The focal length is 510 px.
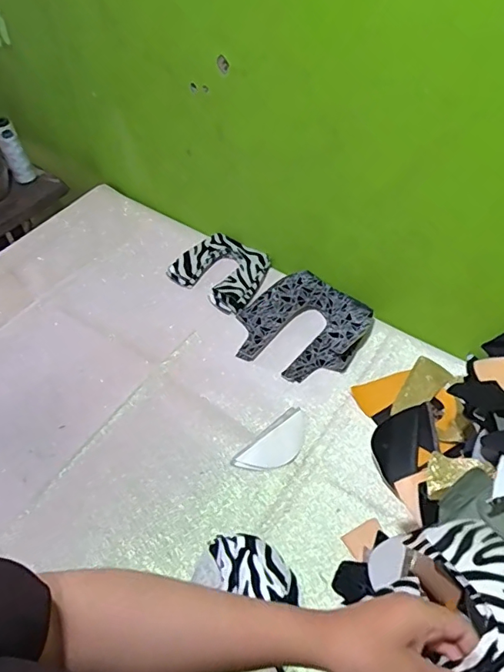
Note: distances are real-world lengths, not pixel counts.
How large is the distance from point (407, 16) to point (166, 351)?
546 millimetres

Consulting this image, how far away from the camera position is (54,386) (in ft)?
2.534

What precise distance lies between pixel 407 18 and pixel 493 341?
1.350 feet

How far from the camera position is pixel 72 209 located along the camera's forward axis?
103.5 centimetres

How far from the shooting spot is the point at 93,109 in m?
1.041

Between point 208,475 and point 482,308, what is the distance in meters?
0.431

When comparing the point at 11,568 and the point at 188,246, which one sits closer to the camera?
the point at 11,568

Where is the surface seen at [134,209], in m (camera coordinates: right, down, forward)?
(-0.242, -0.259, 1.020)

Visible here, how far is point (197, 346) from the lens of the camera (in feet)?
2.634

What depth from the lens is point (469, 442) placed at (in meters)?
0.544

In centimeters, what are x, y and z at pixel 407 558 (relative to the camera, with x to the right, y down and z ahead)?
(17.6, 25.2, 59.2)

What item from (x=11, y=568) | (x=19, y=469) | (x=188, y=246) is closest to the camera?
(x=11, y=568)

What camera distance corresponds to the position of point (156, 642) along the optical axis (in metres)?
0.367

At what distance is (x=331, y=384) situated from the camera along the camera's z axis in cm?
74.8

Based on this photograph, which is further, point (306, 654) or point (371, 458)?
point (371, 458)

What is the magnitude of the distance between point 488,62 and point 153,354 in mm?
579

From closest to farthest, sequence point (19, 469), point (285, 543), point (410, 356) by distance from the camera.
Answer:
point (285, 543), point (19, 469), point (410, 356)

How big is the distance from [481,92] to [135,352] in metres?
0.581

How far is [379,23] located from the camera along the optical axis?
20.60 inches

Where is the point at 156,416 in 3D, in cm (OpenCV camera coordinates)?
(-13.7, 11.5, 73.0)

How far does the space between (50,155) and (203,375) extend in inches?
33.80

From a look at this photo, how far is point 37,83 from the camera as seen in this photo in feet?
3.504

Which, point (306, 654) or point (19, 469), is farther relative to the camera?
point (19, 469)
